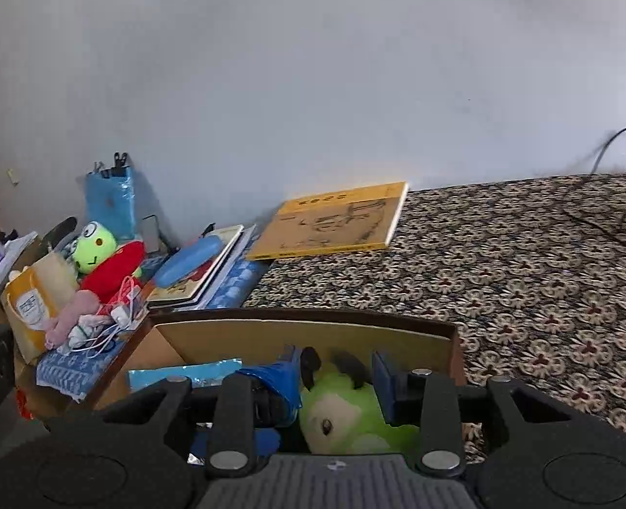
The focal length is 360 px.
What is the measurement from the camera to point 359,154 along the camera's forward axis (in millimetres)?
623

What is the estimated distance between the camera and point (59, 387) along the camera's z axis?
601mm

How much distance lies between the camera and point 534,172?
1.651 feet

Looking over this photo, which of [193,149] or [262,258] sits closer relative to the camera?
[262,258]

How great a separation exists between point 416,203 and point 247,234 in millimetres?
341

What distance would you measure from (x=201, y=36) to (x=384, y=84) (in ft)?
1.199

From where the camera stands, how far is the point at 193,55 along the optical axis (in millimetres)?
615

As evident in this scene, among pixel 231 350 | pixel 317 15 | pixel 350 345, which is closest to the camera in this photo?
pixel 350 345

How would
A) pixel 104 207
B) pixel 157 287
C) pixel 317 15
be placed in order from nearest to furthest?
pixel 317 15 < pixel 157 287 < pixel 104 207

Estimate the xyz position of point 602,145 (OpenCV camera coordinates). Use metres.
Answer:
(0.455, -0.181, 0.419)

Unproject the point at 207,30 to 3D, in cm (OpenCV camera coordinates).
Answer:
(-20.7, -42.3, 57.1)

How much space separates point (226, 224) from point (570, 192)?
0.723 metres

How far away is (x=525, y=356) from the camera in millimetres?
279

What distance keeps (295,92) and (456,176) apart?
1.035 feet

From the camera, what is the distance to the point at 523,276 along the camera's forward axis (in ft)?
1.168

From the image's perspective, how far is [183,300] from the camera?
23.74 inches

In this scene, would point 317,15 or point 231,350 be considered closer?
point 231,350

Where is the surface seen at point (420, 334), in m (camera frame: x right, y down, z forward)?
(0.072, 0.053, 0.231)

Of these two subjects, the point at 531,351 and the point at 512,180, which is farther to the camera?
the point at 512,180

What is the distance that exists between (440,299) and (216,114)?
1.851 ft

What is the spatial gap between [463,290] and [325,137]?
0.381 metres

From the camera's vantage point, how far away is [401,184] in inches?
24.32

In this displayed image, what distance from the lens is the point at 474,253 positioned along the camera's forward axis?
1.392 ft
